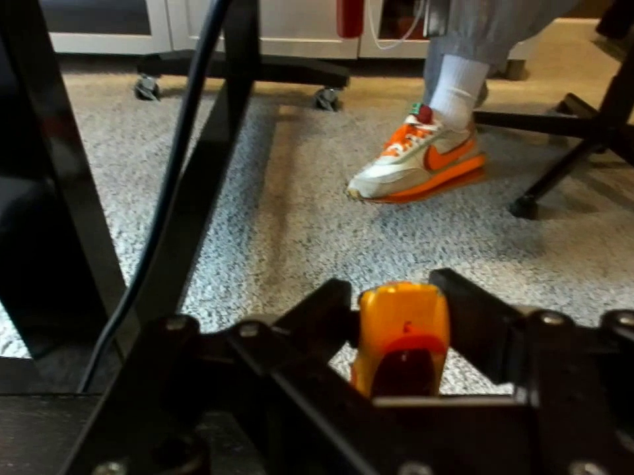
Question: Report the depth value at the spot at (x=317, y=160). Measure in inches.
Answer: roughly 50.4 in

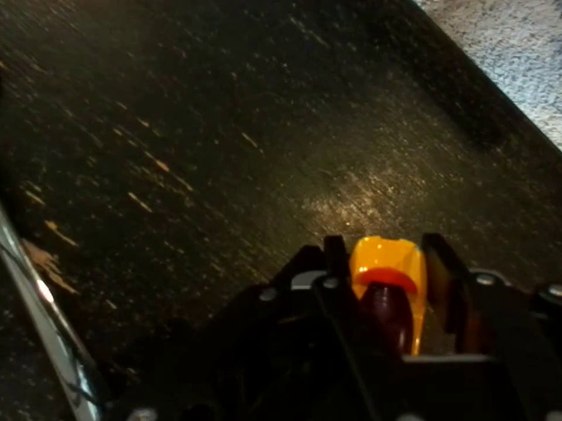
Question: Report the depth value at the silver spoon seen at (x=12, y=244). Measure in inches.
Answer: roughly 5.6 in

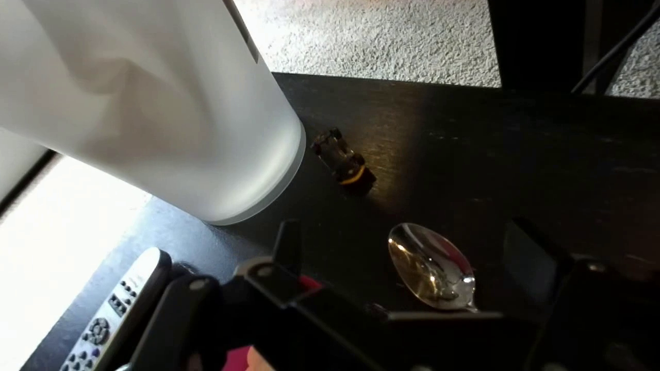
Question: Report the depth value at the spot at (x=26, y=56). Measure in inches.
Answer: roughly 8.6 in

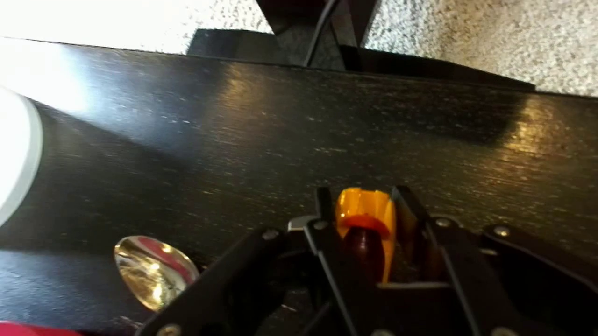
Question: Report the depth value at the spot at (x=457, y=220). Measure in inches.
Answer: roughly 8.1 in

